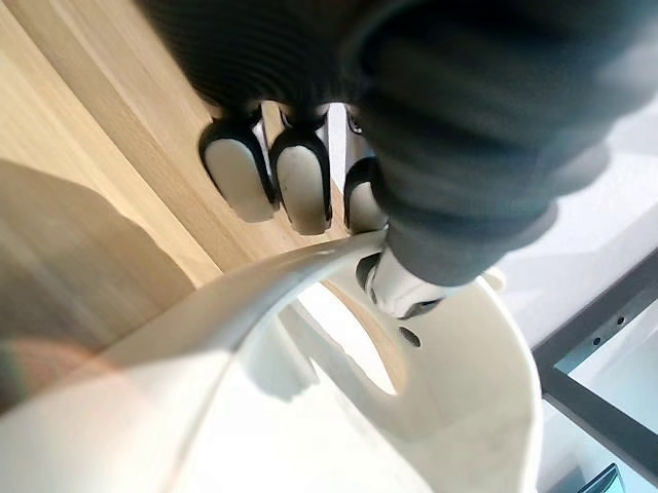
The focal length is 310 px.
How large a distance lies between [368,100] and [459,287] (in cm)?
5.1

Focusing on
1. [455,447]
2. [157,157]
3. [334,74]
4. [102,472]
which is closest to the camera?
[334,74]

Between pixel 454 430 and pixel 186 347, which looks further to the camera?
pixel 454 430

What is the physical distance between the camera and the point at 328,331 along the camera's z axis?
159 mm

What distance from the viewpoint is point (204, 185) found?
11.3 centimetres

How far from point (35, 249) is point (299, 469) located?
13.1 cm

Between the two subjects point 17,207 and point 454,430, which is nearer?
point 17,207

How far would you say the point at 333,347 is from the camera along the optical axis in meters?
0.162

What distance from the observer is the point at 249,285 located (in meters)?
0.106

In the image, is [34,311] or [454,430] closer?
[34,311]

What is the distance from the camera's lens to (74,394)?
0.097 m

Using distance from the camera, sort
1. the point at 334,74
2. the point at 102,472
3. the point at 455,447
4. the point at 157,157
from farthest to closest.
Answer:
1. the point at 455,447
2. the point at 157,157
3. the point at 102,472
4. the point at 334,74

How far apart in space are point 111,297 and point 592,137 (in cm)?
14.1

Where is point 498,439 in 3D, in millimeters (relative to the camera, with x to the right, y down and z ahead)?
(63, 72, 121)

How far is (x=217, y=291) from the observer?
0.112 meters

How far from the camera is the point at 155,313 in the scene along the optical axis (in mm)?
119

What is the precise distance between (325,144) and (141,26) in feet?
0.243

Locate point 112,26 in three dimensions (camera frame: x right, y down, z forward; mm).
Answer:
(-71, -72, 96)

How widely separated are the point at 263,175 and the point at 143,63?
0.059 meters

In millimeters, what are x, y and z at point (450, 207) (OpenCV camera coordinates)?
(20, -8, 56)

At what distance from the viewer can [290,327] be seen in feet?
0.491

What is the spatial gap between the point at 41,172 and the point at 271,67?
0.090 meters

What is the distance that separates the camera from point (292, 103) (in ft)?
0.242
